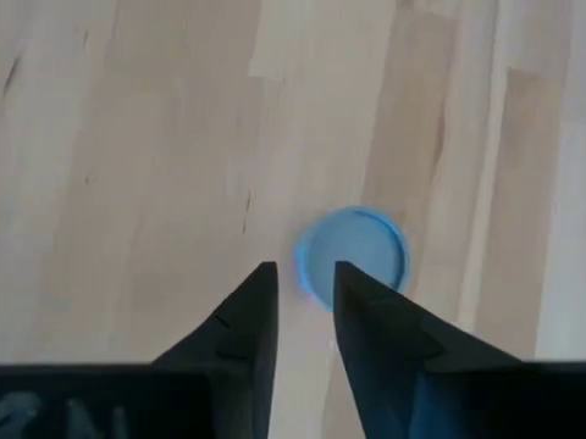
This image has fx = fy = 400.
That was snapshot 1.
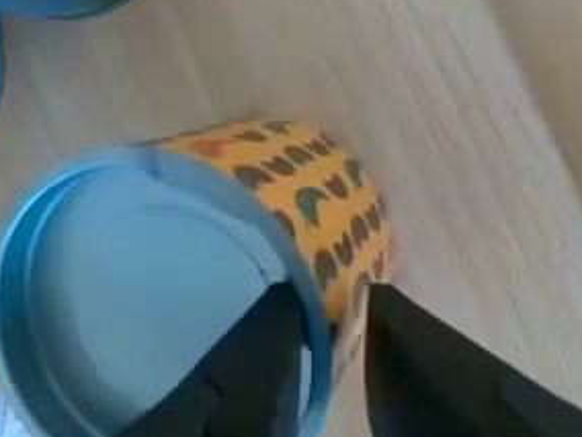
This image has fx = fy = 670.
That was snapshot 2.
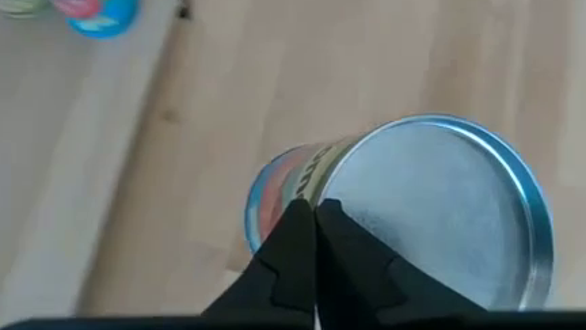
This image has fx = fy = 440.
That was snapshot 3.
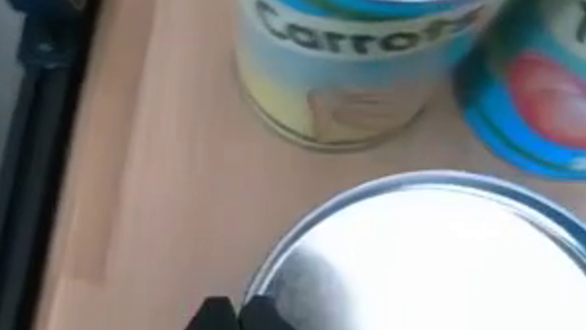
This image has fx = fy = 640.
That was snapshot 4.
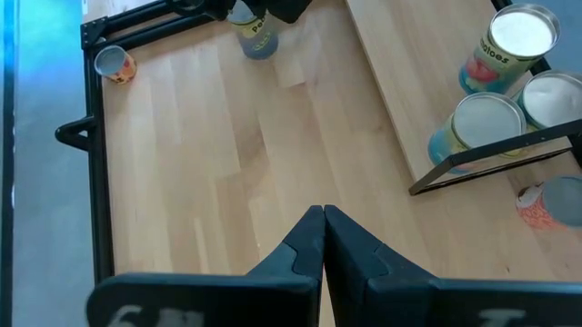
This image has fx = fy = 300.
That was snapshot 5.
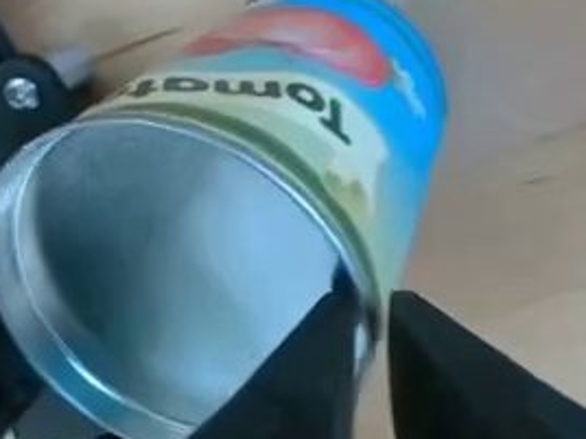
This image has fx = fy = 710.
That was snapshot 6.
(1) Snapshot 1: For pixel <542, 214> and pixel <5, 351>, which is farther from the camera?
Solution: pixel <542, 214>
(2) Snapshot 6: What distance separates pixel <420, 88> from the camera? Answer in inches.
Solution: 6.2 inches
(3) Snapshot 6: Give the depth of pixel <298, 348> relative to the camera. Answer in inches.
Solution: 3.3 inches
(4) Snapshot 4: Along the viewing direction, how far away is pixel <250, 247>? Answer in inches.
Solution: 8.0 inches
